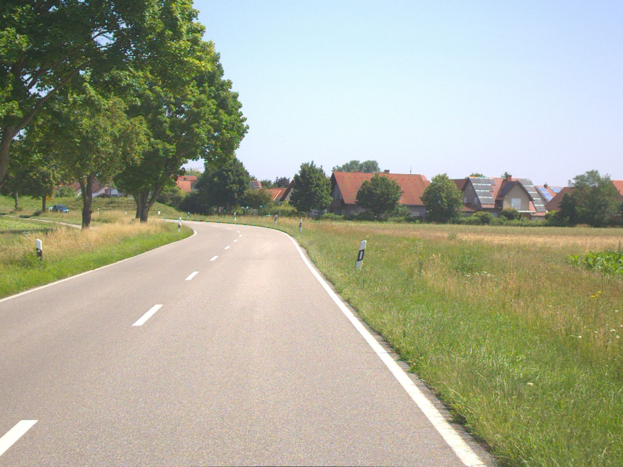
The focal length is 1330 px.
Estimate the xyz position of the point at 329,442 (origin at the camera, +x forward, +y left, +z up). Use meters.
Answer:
(8.98, -0.12, -1.40)

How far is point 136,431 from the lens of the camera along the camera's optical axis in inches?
366

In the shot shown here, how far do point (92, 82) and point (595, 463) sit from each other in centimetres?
3294

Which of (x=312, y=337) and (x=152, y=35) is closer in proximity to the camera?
(x=312, y=337)

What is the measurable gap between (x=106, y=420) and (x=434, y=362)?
4.25m

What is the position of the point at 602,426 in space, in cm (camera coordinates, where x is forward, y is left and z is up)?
(886, -193, -127)

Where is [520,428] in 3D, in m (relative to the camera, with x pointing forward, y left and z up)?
(8.18, -1.28, -1.18)

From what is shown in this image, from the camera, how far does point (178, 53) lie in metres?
36.1

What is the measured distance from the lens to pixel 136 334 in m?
16.3

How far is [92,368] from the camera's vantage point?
12.9 metres

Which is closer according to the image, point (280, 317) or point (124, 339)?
point (124, 339)

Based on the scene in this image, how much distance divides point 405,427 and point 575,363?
3.83 metres

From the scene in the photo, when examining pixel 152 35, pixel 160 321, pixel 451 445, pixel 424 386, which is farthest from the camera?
pixel 152 35

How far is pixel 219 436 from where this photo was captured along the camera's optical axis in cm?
905

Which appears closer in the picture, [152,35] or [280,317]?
[280,317]

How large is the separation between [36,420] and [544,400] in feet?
12.1

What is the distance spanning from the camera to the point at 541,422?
780 centimetres

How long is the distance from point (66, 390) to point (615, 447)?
5089 mm

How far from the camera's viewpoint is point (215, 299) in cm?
2302

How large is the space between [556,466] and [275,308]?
13.7m

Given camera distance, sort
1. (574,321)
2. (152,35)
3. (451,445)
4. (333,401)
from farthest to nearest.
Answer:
(152,35)
(574,321)
(333,401)
(451,445)

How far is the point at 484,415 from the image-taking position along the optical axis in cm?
927

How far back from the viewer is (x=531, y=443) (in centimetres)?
773
